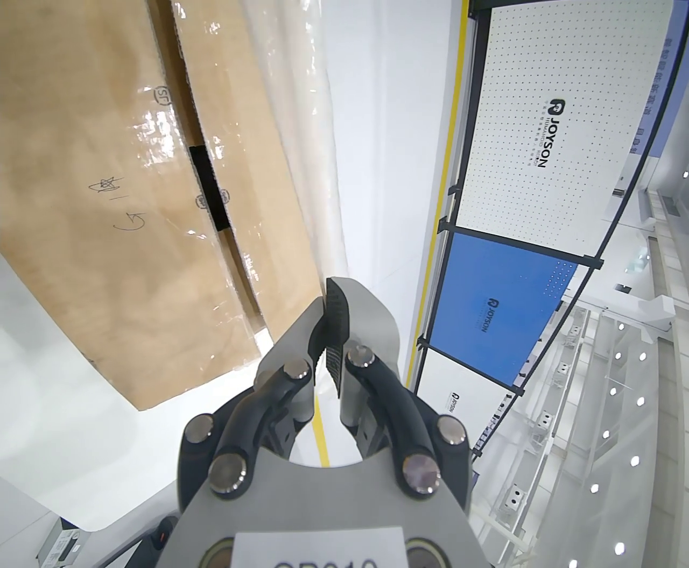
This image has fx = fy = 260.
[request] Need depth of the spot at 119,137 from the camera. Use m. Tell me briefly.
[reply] Measured from the camera, the spot at 119,137 is 0.145 m away.
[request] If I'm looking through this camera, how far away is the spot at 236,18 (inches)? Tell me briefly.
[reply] Looking through the camera, the spot at 236,18 is about 6.3 in away.
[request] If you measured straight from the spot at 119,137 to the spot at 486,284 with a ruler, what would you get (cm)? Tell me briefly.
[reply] The real-world distance between the spot at 119,137 and the spot at 486,284 is approximately 258.2 cm.
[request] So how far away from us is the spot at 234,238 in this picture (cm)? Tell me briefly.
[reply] The z-distance from the camera to the spot at 234,238 is 21.2 cm.
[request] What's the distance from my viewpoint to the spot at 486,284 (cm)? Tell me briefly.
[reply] The spot at 486,284 is at a depth of 226.9 cm.
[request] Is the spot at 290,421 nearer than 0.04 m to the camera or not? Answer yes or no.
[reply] No.
